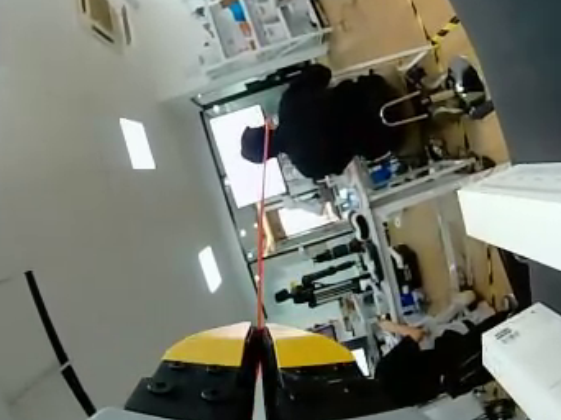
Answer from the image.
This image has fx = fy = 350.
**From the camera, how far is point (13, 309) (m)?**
1.386 meters.

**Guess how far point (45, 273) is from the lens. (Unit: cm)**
172.7 centimeters.

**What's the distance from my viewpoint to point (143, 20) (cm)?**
431.3 centimeters.

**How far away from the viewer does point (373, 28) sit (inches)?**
101.9 inches.

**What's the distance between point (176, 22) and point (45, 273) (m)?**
4.054 meters.

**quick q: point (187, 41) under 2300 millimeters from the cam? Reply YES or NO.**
NO.

